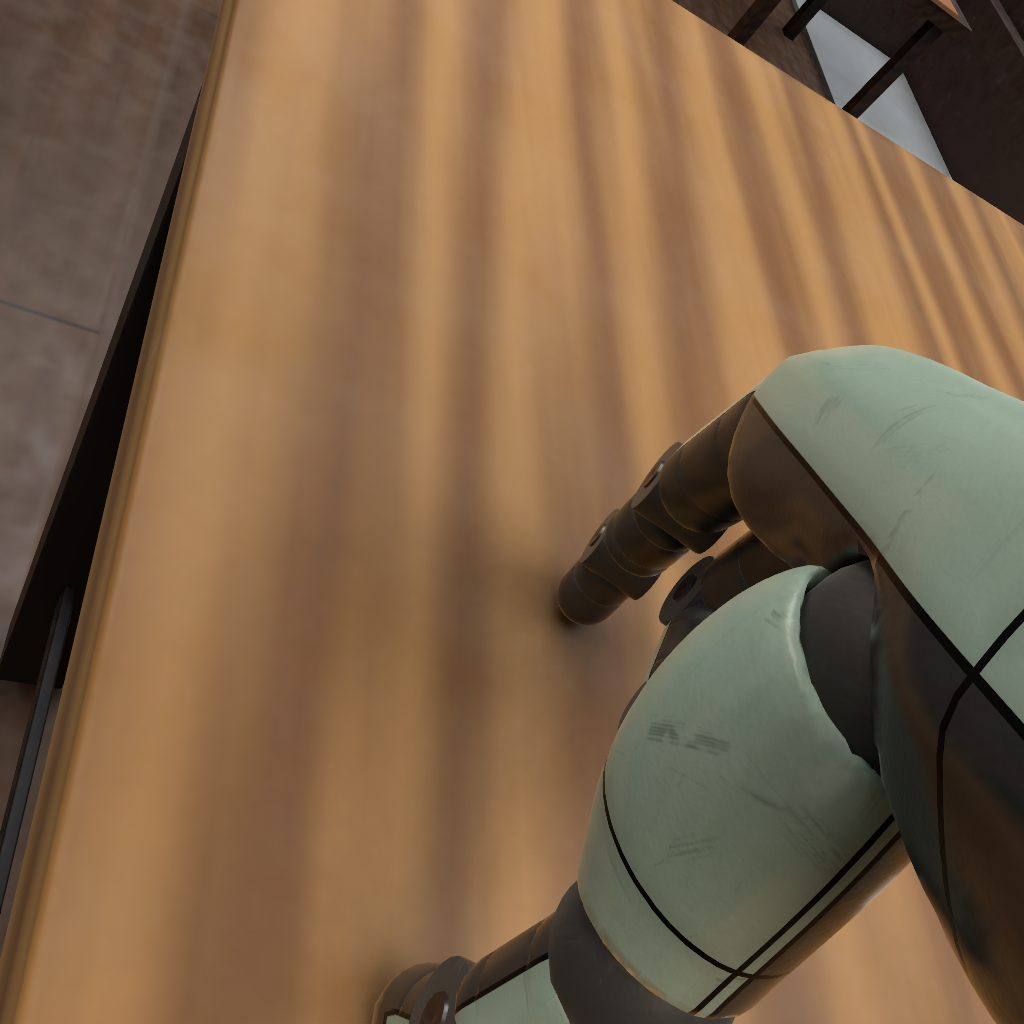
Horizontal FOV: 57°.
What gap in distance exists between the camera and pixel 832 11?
3.458 meters

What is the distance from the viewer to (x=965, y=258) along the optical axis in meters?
0.485

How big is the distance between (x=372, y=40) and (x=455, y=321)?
0.362ft

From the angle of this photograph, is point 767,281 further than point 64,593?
No

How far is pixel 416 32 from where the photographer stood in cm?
31.0

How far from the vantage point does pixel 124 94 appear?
4.576 ft

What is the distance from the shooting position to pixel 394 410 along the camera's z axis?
0.724 ft

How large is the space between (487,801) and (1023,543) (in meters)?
0.132

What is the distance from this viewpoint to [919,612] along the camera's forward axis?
0.244 feet

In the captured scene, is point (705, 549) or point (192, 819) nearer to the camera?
point (192, 819)

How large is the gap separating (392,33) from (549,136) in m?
0.060

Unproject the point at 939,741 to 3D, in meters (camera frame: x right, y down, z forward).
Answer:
(0.031, 0.016, 0.068)

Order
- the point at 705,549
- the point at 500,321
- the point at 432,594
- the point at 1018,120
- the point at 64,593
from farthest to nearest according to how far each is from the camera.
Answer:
the point at 1018,120
the point at 64,593
the point at 500,321
the point at 432,594
the point at 705,549

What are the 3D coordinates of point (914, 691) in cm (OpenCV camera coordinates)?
(3.0, 1.3, 7.1)

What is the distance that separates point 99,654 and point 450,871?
0.237ft

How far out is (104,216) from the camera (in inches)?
49.69

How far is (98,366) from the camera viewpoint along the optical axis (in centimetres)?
114.4

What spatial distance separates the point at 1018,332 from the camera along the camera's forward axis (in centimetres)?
47.2

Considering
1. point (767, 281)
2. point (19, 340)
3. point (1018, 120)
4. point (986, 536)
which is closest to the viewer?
point (986, 536)

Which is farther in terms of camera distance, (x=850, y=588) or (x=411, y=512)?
(x=411, y=512)

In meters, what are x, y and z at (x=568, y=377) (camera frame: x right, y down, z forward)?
(0.016, -0.037, 0.262)

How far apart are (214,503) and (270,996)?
87 millimetres

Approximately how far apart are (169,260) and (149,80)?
55.97 inches
